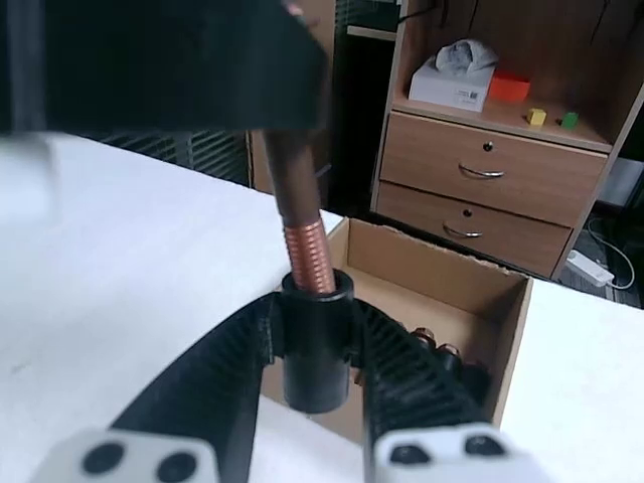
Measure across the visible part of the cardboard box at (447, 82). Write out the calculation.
Actual span ~ 18.9 cm
Edges: (412, 75), (488, 90)
Span in the image = sqrt((488 - 412)**2 + (90 - 75)**2) = 77 px
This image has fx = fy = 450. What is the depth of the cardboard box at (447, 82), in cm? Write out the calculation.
Depth = focal length * actual span / span in the image = 450 * 18.9 / 77 = 110.5 cm
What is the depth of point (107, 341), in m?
0.324
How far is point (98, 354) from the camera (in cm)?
31.4
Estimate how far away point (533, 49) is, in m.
1.209
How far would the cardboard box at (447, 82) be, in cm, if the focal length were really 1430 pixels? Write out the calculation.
Depth = focal length * actual span / span in the image = 1430 * 18.9 / 77 = 351.0 cm
